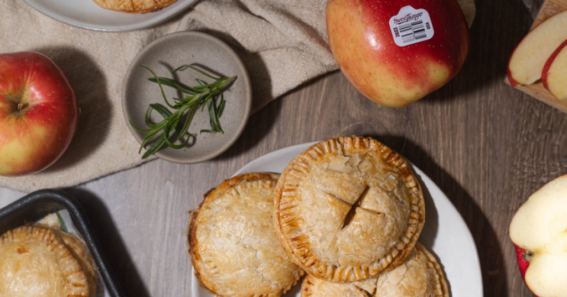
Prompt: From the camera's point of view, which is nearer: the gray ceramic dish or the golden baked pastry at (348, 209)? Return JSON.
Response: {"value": "golden baked pastry"}

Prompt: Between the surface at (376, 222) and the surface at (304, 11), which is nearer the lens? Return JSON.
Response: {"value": "surface at (376, 222)"}

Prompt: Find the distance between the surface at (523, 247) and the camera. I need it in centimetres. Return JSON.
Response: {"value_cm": 34.4}

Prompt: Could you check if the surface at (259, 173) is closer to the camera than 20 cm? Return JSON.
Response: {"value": false}

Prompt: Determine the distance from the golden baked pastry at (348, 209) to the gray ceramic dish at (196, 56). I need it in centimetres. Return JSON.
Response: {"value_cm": 15.4}

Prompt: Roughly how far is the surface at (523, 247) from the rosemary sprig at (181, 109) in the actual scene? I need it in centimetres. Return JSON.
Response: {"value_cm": 23.9}

